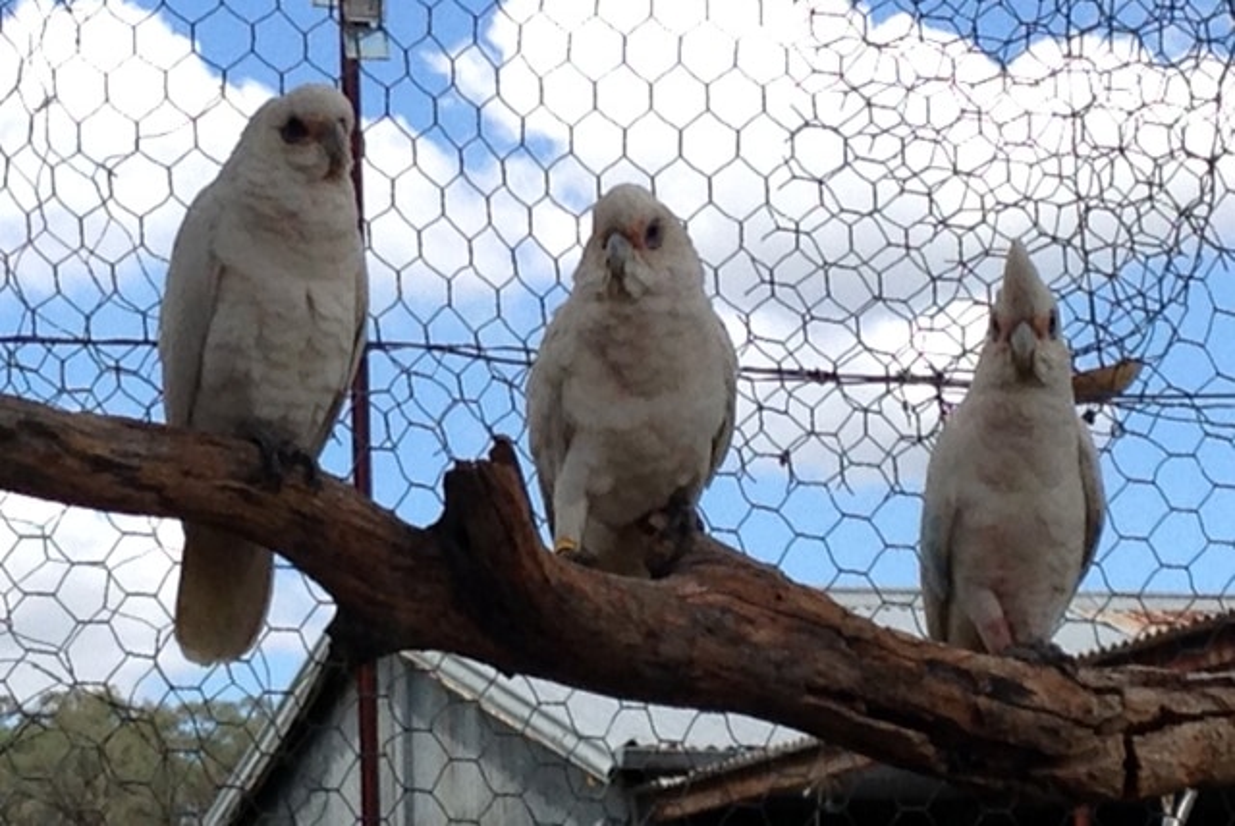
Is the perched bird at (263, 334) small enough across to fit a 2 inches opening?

No

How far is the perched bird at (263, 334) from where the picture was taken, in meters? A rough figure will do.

Depth: 1.77 meters.

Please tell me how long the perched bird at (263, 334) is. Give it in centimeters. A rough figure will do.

close to 36 centimeters

